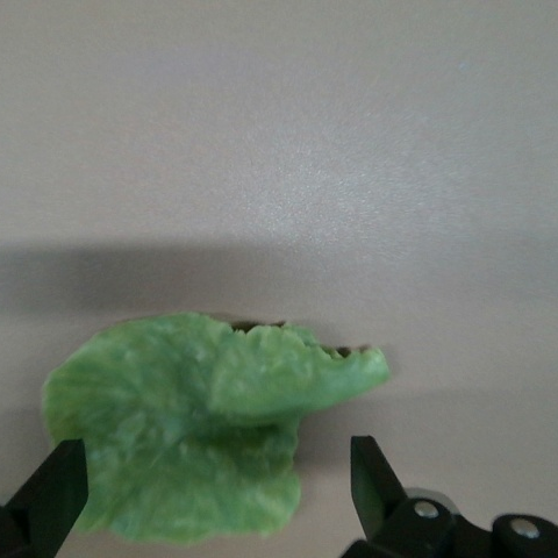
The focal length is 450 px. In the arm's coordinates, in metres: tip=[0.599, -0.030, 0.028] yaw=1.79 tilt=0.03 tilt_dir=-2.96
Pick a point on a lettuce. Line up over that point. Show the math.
Lettuce: pixel (185, 406)
Spot straight below the gripper: (221, 429)
Gap right in the picture ≈ -0.013 m
Gap up in the picture ≈ 0.010 m
Picture right, in the arm's axes = (cos(yaw), sin(yaw)) = (cos(1.79), sin(1.79)) = (-0.217, 0.976)
Picture up, in the arm's axes = (-sin(yaw), cos(yaw)) = (-0.976, -0.217)
Move = gap right × picture right + gap up × picture up = -0.013 × (-0.217, 0.976) + 0.010 × (-0.976, -0.217) = (-0.007, -0.015) m
Target = tip + move = (0.599, -0.030) + (-0.007, -0.015) = (0.592, -0.045) m
Length of the move = √((-0.007)² + (-0.015)²) = 0.017 m
Lined up to begin with (within 0.02 m)? 0.017 < 0.02, so yes
